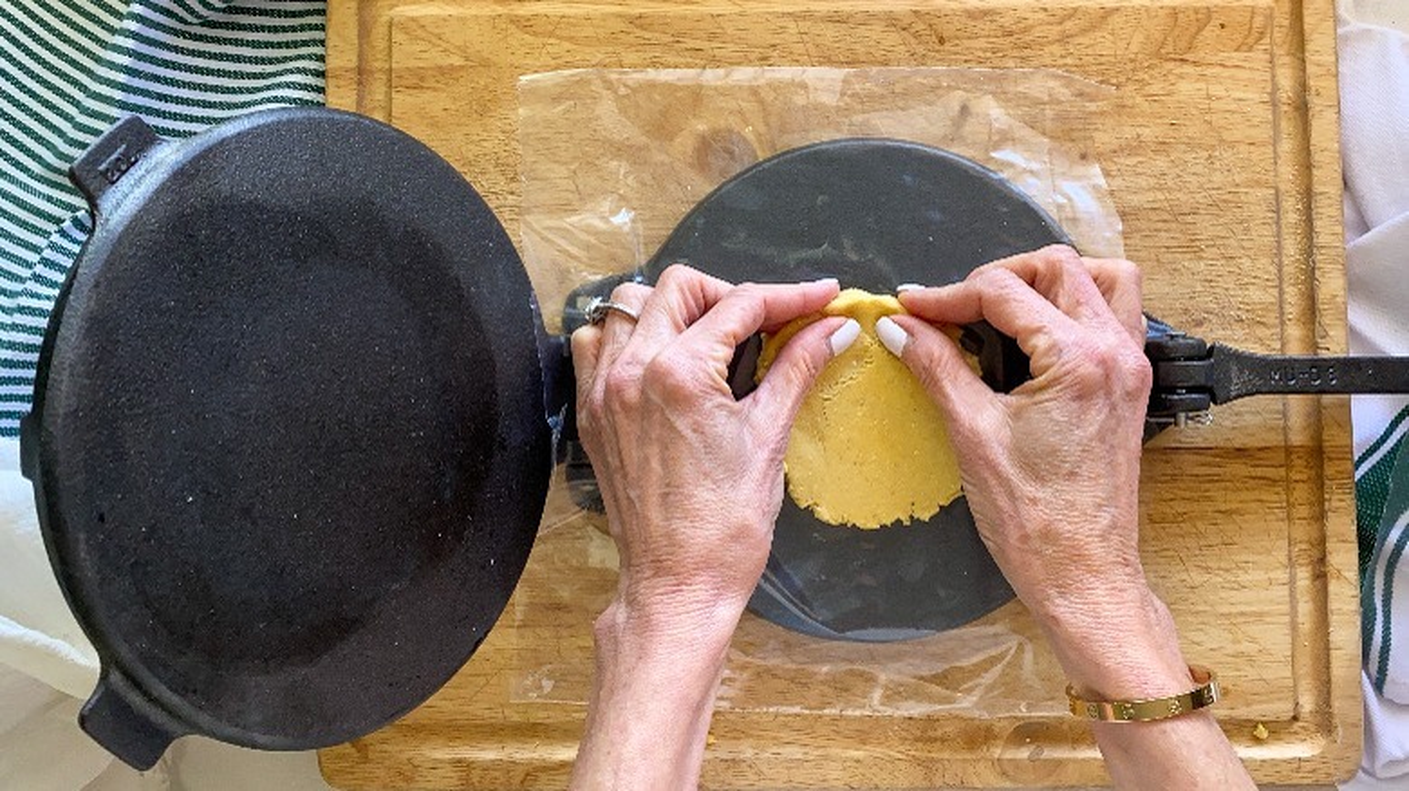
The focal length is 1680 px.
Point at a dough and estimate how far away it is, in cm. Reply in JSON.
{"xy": [866, 430], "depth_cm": 67.4}
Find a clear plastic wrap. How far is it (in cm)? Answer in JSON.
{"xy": [636, 204], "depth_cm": 72.5}
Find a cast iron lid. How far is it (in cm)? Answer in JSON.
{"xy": [282, 428], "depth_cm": 57.4}
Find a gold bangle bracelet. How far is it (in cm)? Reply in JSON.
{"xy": [1149, 705], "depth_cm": 62.0}
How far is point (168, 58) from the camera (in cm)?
73.7
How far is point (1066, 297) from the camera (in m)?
0.647
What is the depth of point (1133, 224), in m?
0.715
